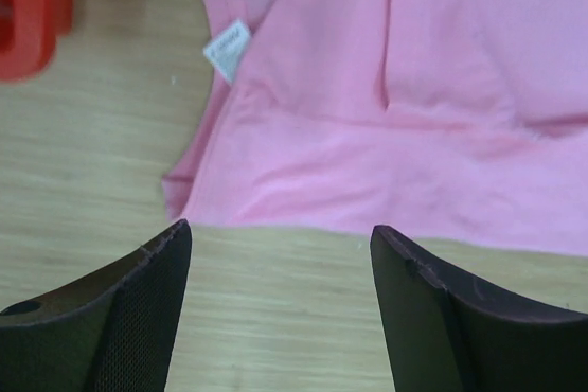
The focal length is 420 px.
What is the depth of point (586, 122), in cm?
30.4
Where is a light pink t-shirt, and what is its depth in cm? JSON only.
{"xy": [462, 83], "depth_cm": 28.4}
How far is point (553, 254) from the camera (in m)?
0.346
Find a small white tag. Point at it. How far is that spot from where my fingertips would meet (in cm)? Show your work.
Where the fingertips would meet: at (284, 231), depth ~ 14.9 cm
Small white tag: at (229, 49), depth ~ 26.4 cm
Forward = object depth - fingertip depth = 26.4 - 14.9 = 11.5 cm
Right of the fingertips ~ -3.7 cm
Down from the fingertips ~ -10.1 cm
Straight-line distance = sqrt(forward**2 + right**2 + down**2) = sqrt(11.5**2 + (-3.7)**2 + (-10.1)**2) = 15.7 cm
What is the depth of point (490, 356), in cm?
6.4
